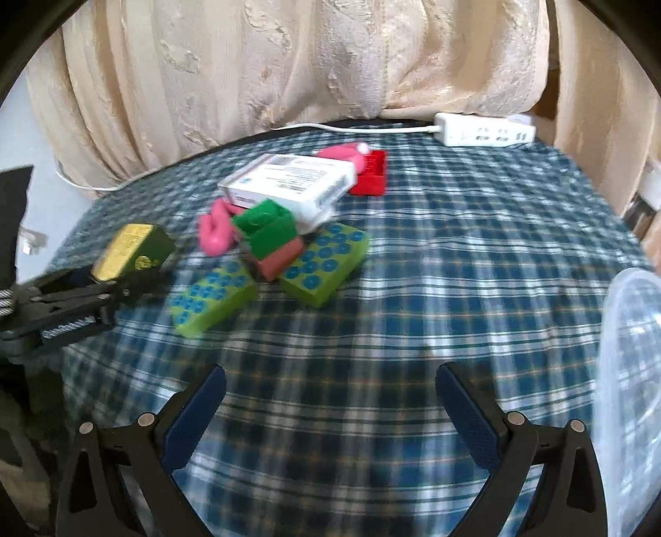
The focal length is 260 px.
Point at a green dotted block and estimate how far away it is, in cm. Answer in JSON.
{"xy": [338, 250], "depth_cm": 15.9}
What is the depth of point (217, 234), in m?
0.182
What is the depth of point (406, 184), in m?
0.224
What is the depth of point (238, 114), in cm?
36.6
